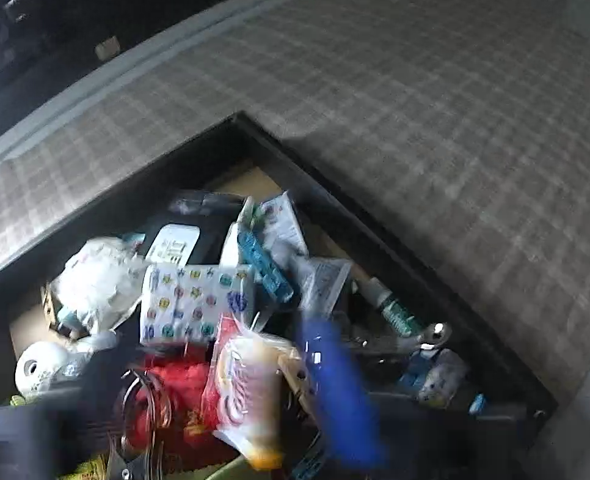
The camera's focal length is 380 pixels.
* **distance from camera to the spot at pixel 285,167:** 312 millimeters
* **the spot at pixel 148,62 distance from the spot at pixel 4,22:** 254 millimeters
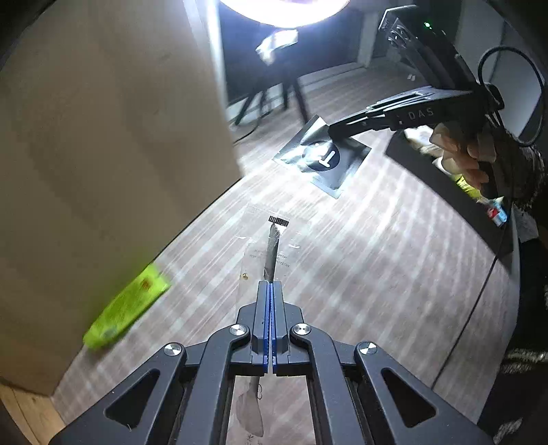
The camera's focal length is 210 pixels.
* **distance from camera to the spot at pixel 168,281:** 218 millimeters
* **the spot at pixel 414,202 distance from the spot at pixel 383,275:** 160 millimeters
